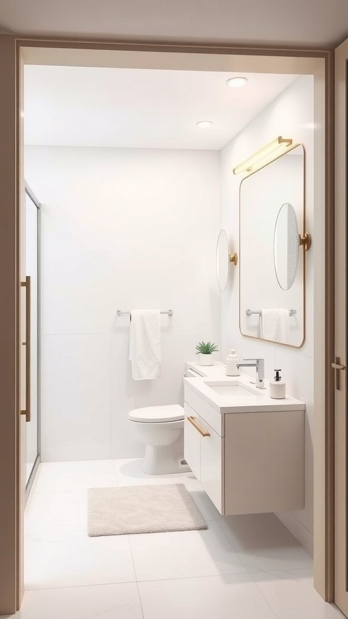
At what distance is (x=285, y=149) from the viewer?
124 inches

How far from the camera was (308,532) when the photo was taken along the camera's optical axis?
114 inches

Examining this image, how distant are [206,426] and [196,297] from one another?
174 centimetres

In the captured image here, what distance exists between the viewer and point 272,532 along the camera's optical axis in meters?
3.12

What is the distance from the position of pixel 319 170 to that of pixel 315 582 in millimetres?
1759

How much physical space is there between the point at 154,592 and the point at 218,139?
3.13 metres

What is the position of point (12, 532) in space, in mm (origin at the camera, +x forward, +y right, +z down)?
(2221, -621, 861)

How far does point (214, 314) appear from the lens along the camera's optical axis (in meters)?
4.68

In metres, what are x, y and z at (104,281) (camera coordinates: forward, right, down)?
(4.54, -0.54, -0.22)

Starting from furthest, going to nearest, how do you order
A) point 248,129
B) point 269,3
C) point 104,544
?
point 248,129 > point 104,544 > point 269,3

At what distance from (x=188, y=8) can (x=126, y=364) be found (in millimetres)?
3003

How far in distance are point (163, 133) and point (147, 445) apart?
2.26 meters

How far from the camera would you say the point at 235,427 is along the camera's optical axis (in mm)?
2785

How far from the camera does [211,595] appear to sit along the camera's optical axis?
2.44 meters

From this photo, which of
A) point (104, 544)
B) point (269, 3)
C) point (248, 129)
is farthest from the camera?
point (248, 129)

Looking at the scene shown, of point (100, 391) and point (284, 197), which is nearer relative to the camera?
point (284, 197)

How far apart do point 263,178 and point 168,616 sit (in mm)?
2425

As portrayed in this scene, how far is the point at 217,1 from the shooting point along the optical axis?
1.96 meters

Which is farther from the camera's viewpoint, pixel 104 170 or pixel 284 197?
pixel 104 170

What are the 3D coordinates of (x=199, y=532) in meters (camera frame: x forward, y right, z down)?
(3.10, 0.14, 1.20)

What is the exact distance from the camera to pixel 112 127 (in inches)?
157

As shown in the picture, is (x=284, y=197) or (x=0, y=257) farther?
(x=284, y=197)

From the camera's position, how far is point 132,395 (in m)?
4.59
